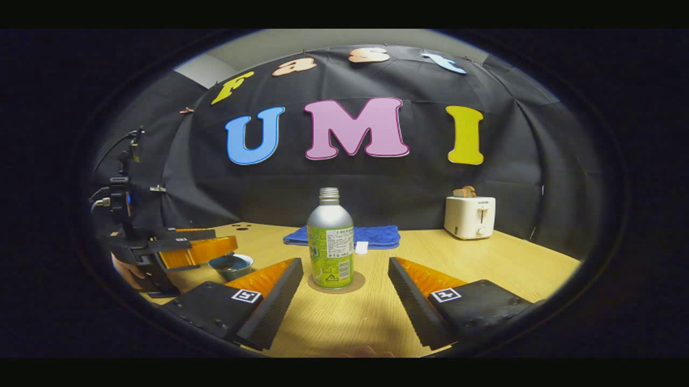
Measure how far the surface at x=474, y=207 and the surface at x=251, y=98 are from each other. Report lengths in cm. Looks like 94.3 centimeters.
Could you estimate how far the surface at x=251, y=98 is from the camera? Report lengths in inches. Its depth is about 21.1 inches.
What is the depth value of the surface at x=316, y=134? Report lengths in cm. Approximately 57.9 centimeters.
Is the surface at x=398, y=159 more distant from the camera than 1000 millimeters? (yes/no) No
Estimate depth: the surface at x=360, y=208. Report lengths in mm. 623 millimeters or so.
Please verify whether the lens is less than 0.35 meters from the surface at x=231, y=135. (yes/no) No
